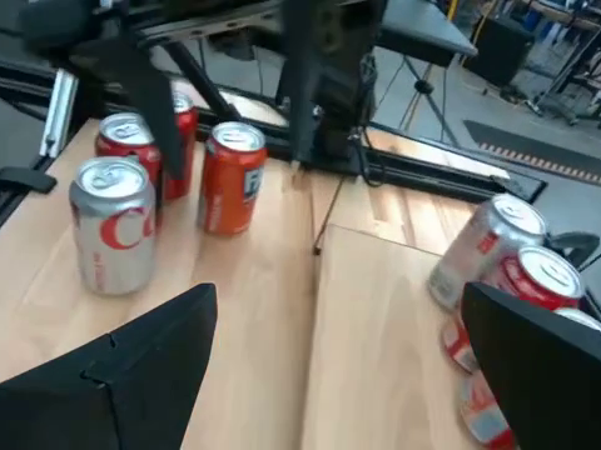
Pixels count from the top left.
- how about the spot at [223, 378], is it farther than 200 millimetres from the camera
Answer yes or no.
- yes
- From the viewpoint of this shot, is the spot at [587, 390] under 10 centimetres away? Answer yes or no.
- yes
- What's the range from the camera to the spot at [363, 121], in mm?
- The depth is 598 millimetres.
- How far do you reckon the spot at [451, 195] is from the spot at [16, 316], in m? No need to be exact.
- It comes to 0.62 metres.
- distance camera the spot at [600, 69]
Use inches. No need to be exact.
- I'd say 153 inches.
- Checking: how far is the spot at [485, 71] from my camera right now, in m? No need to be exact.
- Looks like 4.18 metres.
